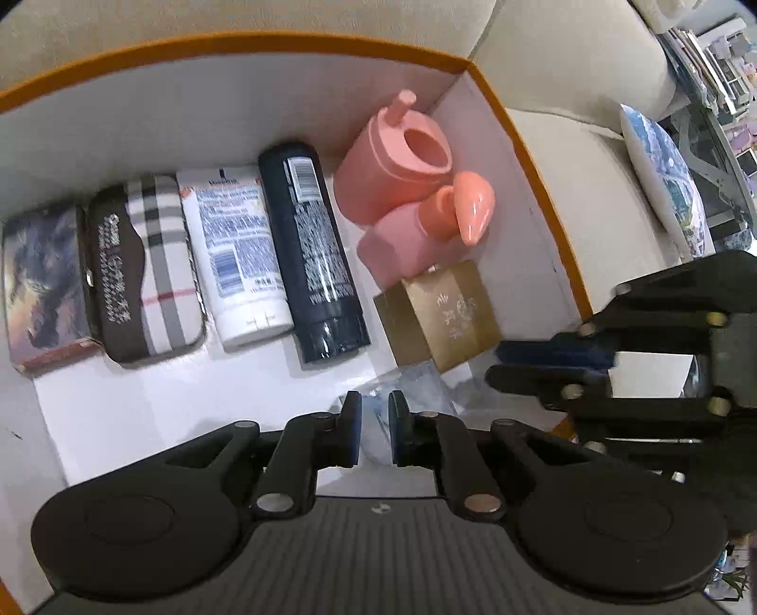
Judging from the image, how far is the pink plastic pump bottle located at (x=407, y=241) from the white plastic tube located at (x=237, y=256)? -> 9.2 cm
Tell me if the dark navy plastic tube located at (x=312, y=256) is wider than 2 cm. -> yep
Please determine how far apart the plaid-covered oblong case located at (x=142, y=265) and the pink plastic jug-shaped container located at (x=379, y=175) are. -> 13.8 cm
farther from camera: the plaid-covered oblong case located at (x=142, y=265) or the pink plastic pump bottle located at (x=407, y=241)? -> the pink plastic pump bottle
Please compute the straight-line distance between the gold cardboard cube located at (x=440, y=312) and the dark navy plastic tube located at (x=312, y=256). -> 7.8 cm
